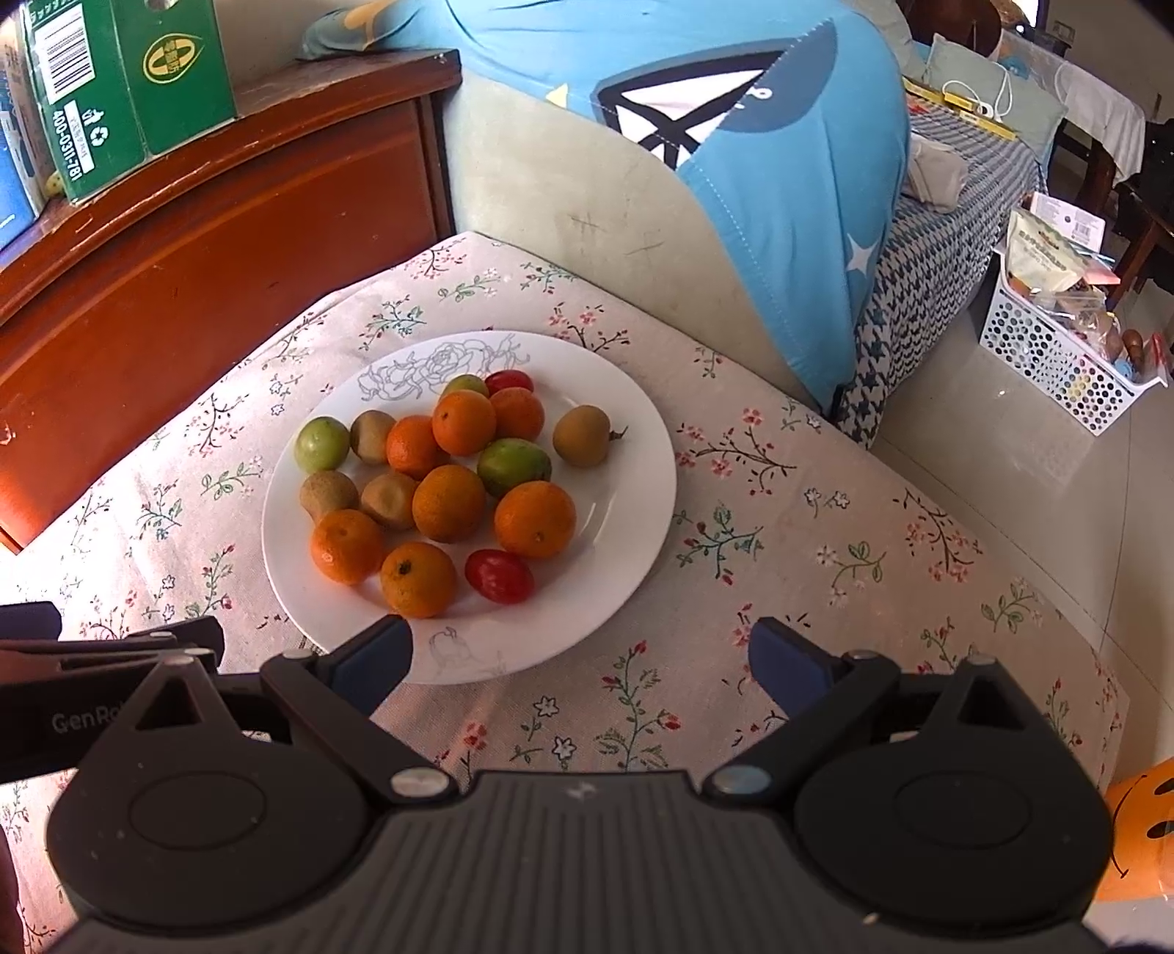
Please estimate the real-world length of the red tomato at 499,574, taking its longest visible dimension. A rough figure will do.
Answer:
The estimated length of the red tomato at 499,574 is 0.03 m.
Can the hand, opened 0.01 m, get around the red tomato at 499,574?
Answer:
No.
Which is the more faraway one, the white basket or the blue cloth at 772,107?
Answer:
When the white basket and the blue cloth at 772,107 are compared by camera distance, the farther is the white basket.
